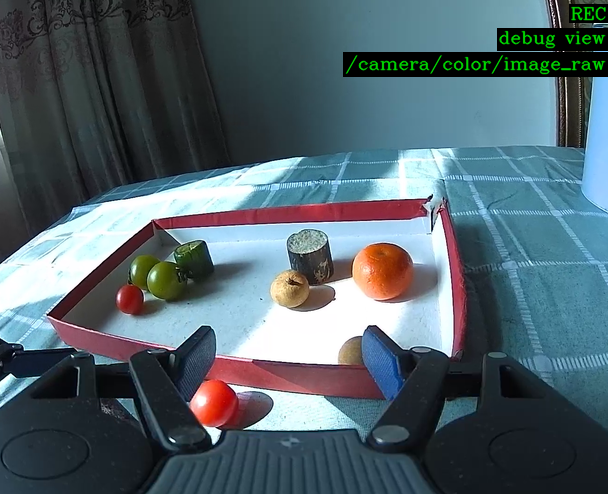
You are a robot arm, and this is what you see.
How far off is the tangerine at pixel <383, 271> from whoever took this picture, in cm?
Roughly 23.4 centimeters.
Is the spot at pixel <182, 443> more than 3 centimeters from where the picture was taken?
Yes.
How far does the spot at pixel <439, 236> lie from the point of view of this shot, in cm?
Looks like 28.4 centimeters.
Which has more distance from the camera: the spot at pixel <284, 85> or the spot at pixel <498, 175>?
The spot at pixel <284, 85> is further.
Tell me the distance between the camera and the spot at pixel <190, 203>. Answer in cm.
The spot at pixel <190, 203> sits about 51.4 centimeters away.
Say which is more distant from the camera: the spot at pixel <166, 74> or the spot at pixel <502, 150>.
The spot at pixel <166, 74>.
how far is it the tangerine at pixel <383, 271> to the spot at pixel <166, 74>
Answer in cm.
121.6 centimeters
